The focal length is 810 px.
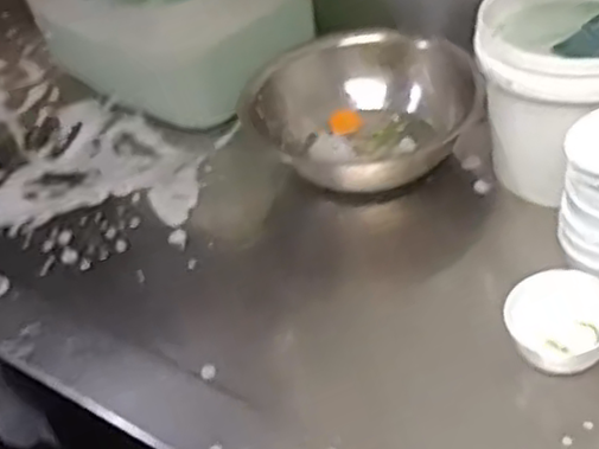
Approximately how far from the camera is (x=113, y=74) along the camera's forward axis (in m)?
1.158

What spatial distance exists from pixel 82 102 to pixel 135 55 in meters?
0.154

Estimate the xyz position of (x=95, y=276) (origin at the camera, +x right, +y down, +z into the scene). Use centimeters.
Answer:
(-22.1, 5.8, 96.9)

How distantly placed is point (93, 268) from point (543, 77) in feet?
1.785

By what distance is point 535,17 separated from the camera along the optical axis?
3.157ft

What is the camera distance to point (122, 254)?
3.232 ft

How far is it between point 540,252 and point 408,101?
0.865 feet

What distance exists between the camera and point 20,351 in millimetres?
868

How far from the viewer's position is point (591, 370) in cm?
77.1

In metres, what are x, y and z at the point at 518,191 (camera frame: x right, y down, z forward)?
(0.263, -0.040, 0.946)

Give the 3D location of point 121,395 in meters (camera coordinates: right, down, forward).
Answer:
(-0.160, 0.159, 0.801)

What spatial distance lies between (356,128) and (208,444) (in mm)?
488

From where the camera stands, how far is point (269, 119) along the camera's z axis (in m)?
1.026

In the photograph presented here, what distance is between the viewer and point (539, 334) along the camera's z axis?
0.757 metres

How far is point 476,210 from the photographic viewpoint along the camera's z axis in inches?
38.79

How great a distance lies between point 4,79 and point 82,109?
17.0 centimetres

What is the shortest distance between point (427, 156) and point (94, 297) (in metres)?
0.408

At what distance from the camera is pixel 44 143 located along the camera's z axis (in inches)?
46.15
